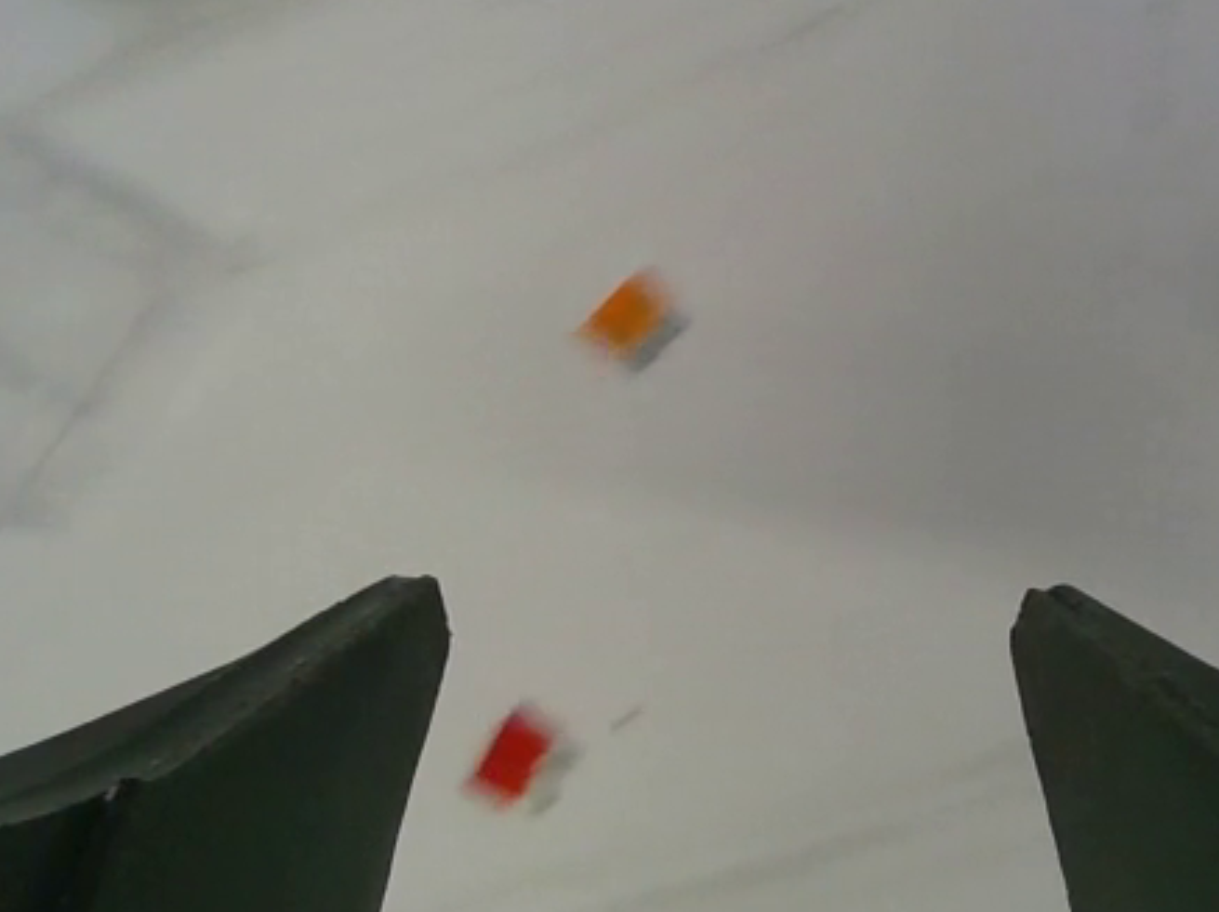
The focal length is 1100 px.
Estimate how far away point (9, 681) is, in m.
0.27
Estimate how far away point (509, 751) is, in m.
0.25
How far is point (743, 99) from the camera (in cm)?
27.9
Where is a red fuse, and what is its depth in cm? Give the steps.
Position in the image: (528, 757)
Opposite edges: (503, 806), (549, 723)
Apparent span = sqrt((549 - 503)^2 + (806 - 723)^2) = 95 px
Physical span: about 2.1 cm
Depth = focal length * physical span / apparent span = 1100 * 2.1 / 95 = 24.3 cm
